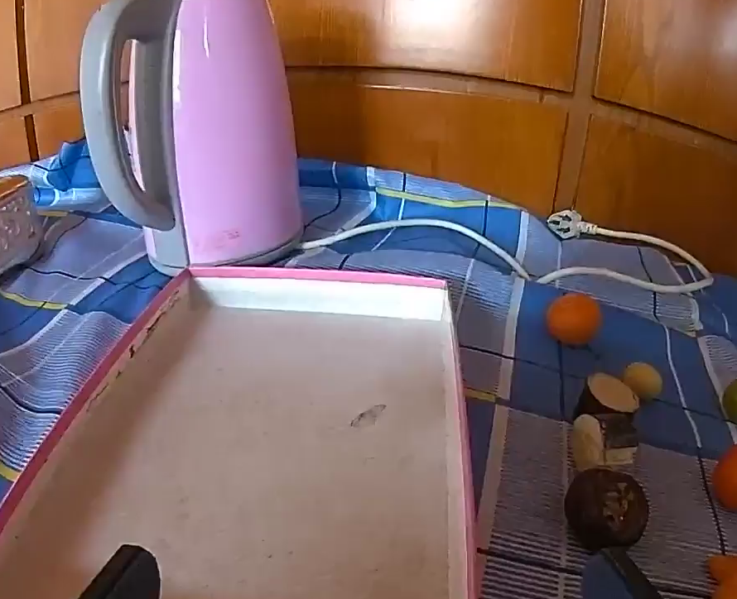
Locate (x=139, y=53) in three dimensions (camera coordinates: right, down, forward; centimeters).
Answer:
(-16.6, -19.1, 32.0)

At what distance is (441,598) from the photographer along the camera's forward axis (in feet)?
0.550

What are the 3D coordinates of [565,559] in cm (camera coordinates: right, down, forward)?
(8.7, 10.9, 18.7)

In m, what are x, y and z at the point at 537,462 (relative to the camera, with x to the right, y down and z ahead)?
(0.088, 0.082, 0.242)

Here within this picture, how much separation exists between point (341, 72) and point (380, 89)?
0.049 metres

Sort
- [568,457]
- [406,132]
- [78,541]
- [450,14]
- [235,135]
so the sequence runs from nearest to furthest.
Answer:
[78,541], [568,457], [235,135], [450,14], [406,132]

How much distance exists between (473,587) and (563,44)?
51.4 centimetres

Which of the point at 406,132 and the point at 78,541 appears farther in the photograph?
the point at 406,132

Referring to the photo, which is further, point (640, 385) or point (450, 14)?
point (450, 14)

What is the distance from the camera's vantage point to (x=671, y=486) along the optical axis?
23.0cm

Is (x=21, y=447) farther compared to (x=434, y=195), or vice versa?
(x=434, y=195)

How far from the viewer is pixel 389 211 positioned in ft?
1.815

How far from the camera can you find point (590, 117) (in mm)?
489

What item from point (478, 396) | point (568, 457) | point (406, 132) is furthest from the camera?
point (406, 132)

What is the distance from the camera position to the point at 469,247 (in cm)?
48.2

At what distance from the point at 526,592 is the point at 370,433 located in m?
0.111

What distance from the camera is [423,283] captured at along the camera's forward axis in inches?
13.24

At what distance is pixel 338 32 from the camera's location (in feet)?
1.679

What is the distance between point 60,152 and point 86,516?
0.639 metres

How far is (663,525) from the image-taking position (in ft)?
0.671

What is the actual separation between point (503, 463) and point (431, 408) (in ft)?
0.163

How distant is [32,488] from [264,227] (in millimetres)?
276

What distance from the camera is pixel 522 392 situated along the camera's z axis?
29.5 cm
